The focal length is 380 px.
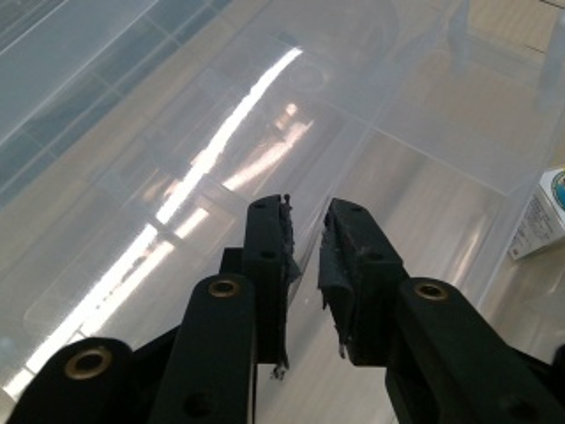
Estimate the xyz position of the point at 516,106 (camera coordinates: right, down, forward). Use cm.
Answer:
(22.0, -9.9, 36.3)

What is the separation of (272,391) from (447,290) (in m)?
0.227

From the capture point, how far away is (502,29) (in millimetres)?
406

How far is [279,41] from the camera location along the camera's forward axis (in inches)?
15.88

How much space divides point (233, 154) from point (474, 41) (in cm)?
27.8

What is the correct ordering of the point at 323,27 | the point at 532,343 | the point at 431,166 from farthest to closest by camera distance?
the point at 323,27
the point at 431,166
the point at 532,343

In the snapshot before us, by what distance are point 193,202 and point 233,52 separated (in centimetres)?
17.5

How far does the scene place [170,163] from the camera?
0.345 m

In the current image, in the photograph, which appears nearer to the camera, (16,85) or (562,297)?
(562,297)

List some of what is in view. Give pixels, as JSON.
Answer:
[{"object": "transparent lid panel", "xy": [119, 133]}]

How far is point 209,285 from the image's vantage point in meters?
0.074

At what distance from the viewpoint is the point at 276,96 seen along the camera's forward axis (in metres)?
0.374

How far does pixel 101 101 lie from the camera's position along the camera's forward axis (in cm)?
37.4

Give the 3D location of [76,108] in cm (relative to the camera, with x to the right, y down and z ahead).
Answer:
(-20.2, -10.2, 37.0)

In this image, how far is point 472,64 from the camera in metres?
0.386

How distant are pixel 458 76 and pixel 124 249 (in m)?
0.351

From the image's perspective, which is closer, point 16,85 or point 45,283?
point 45,283

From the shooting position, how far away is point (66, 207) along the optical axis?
1.078 ft
